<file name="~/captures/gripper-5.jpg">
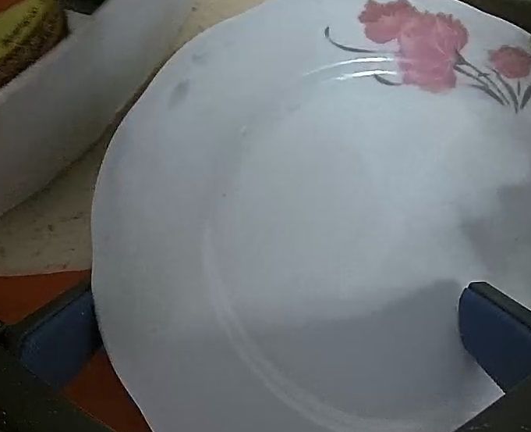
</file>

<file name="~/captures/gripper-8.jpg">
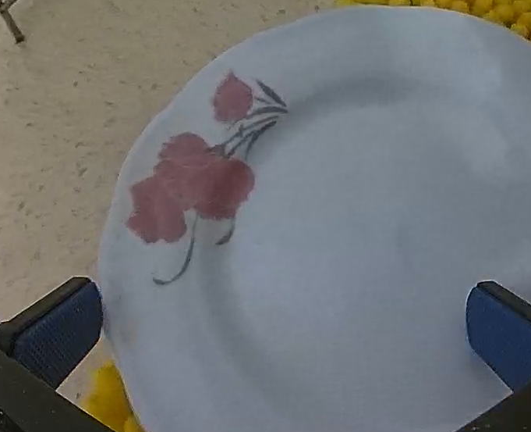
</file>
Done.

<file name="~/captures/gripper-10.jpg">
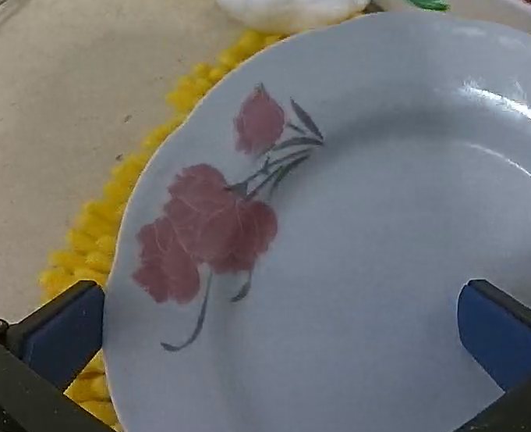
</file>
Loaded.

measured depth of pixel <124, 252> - 14.3 centimetres
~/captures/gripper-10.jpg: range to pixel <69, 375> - 11.4 centimetres
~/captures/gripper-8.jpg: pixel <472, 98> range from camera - 17.8 centimetres
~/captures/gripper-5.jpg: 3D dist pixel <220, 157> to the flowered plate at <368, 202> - 4.4 centimetres
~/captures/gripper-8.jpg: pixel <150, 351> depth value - 15.0 centimetres
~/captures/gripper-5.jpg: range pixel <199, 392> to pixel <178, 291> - 2.6 centimetres
